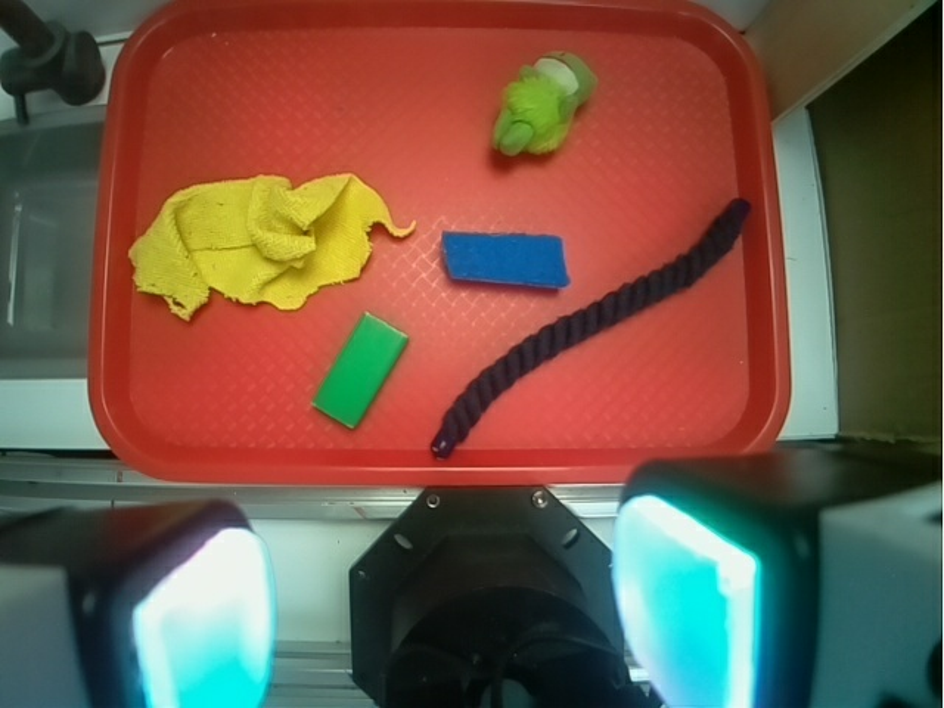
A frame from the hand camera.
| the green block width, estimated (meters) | 0.029 |
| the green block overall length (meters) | 0.059 |
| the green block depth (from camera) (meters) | 0.271 |
